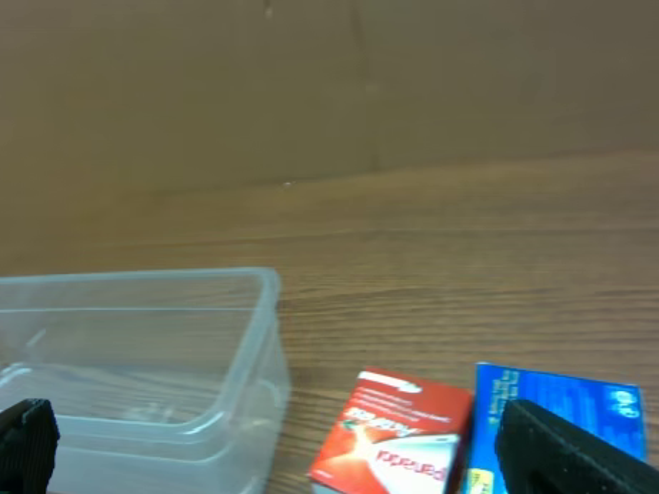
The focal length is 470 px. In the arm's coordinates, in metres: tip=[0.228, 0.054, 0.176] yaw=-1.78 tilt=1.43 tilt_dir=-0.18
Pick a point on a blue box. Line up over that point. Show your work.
Blue box: pixel (596, 404)
Spot straight below the gripper: below the image
Error right in the image ≈ 0.143 m
Error up in the image ≈ 0.105 m
Image right, in the arm's axes = (cos(yaw), sin(yaw)) = (cos(-1.78), sin(-1.78)) = (-0.208, -0.978)
Image up, in the arm's axes = (-sin(yaw), cos(yaw)) = (0.978, -0.208)
Move = error right · image right + error up · image up = 0.143 · (-0.208, -0.978) + 0.105 · (0.978, -0.208) = (0.073, -0.162) m
New position = tip + move = (0.228, 0.054) + (0.073, -0.162) = (0.301, -0.108) m
Distance to move = √(0.073² + (-0.162)²) = 0.178 m
Lined up before the move (within 0.02 m)? 0.178 ≥ 0.02, so no
